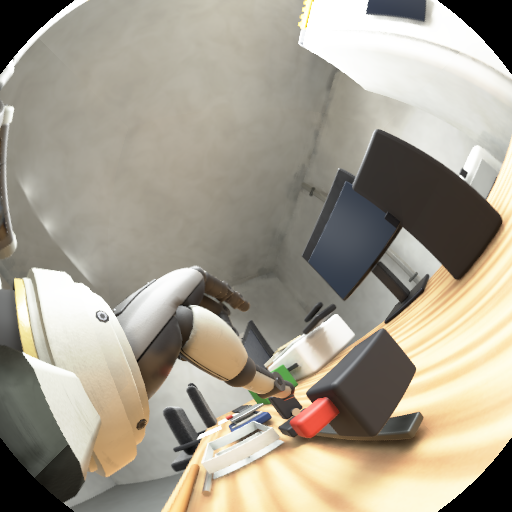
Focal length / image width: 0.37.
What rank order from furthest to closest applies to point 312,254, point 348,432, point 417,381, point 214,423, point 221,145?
1. point 221,145
2. point 214,423
3. point 312,254
4. point 417,381
5. point 348,432

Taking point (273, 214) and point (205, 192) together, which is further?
point (273, 214)

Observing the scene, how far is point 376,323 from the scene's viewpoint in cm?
255.5

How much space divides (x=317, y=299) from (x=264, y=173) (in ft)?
8.611

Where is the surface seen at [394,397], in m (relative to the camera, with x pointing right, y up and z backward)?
(0.104, -0.106, -0.085)

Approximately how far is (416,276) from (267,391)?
2607 mm

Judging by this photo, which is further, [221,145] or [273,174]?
[273,174]

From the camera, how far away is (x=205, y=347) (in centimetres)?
6.8

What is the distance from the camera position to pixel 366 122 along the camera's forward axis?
179.5 cm

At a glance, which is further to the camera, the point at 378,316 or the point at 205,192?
the point at 378,316

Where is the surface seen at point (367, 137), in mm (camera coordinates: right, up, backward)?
(1505, 1599, -1888)

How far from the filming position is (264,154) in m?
2.349

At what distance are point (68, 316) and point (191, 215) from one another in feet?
8.501

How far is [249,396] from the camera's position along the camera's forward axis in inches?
103.17

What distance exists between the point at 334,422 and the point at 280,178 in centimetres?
306.3

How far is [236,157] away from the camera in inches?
85.43

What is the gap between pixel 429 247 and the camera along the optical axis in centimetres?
28.6

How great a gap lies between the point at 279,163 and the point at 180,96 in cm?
171.6

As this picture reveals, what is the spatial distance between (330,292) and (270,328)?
1407 mm

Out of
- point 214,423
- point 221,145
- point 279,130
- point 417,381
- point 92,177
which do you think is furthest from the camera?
point 279,130

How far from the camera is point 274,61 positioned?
136.7 centimetres

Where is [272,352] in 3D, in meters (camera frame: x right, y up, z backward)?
(0.151, -0.884, -1.575)

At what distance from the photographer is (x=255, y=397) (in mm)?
1036
